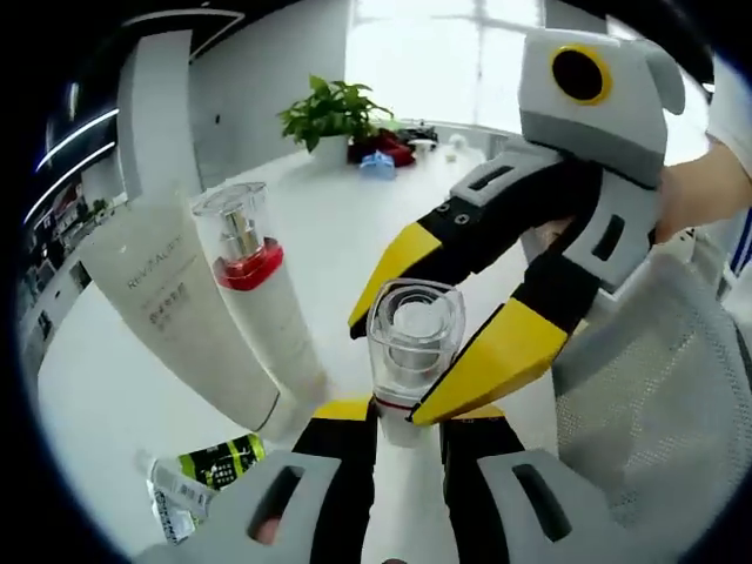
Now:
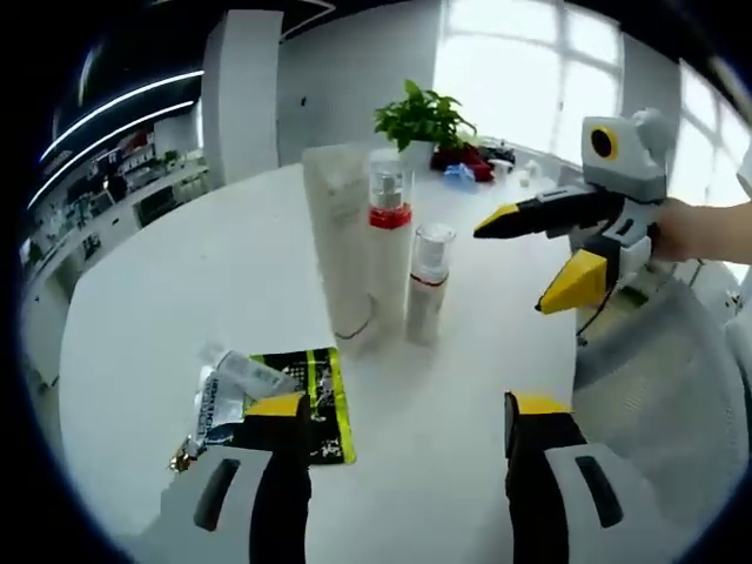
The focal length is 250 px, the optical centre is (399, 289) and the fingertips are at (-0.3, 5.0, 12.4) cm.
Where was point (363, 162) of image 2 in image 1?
[183, 213]
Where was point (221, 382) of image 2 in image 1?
[164, 491]
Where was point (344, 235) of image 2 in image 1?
[172, 329]
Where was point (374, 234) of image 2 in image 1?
[236, 299]
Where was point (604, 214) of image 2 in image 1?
[571, 206]
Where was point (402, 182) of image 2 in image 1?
[252, 215]
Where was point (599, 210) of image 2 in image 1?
[565, 201]
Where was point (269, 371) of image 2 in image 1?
[193, 487]
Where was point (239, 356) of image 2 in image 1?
[164, 469]
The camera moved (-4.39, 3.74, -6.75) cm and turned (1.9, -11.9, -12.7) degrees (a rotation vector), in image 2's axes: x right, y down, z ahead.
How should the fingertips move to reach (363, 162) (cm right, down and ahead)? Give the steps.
In image 1: (183, 213)
Lens distortion: too large to triangulate
Depth ≈ 15.3 cm
Right of the camera ≈ -2.5 cm
Down from the camera ≈ -8.6 cm
Offset = (right, down, depth) - fingertips = (-2.5, -8.6, 15.3) - (-0.3, 5.0, 12.4) = (-2.2, -13.6, 2.9) cm
Is that point where the fingertips would close? no
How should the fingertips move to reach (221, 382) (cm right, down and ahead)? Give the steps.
In image 1: (164, 491)
Lens distortion: too large to triangulate
Depth ≈ 18.9 cm
Right of the camera ≈ -18.0 cm
Down from the camera ≈ 9.3 cm
Offset = (right, down, depth) - fingertips = (-18.0, 9.3, 18.9) - (-0.3, 5.0, 12.4) = (-17.7, 4.3, 6.5) cm
Is that point where the fingertips would close? no
